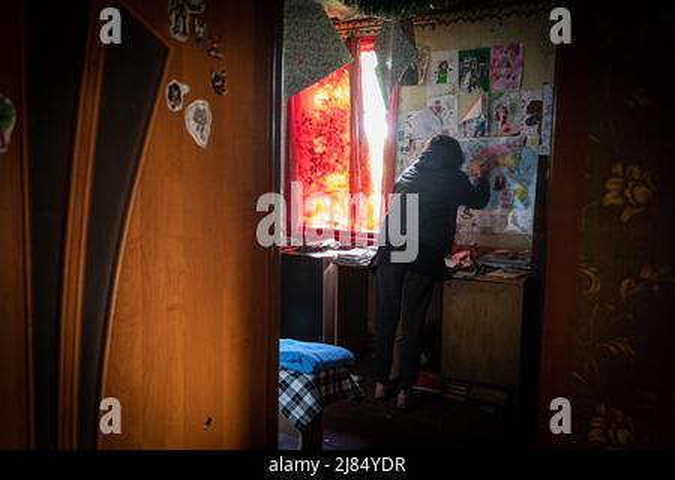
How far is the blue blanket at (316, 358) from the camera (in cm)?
210.9
